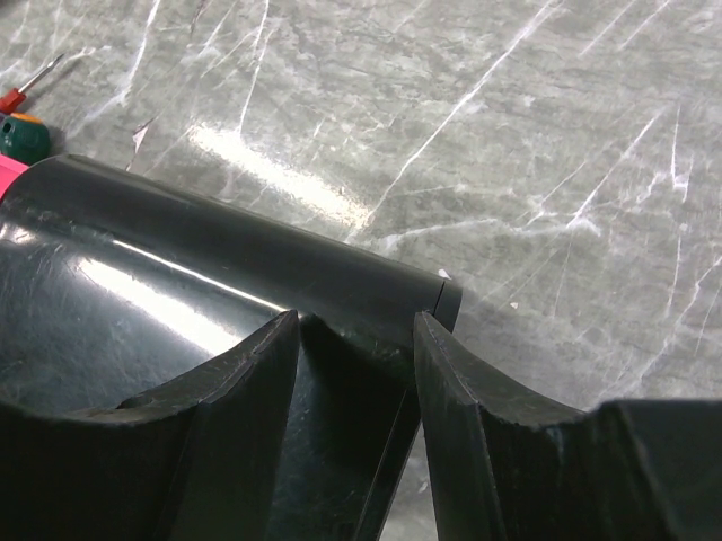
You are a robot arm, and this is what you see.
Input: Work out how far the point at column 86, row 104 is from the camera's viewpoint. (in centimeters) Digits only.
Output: 38.2
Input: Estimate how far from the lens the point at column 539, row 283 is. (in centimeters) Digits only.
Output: 32.1
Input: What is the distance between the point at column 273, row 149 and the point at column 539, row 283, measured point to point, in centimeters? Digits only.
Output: 22.9
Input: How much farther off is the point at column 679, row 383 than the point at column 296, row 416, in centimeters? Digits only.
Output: 15.0
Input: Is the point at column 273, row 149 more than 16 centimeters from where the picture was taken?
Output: Yes.
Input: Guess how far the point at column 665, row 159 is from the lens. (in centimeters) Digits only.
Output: 30.7
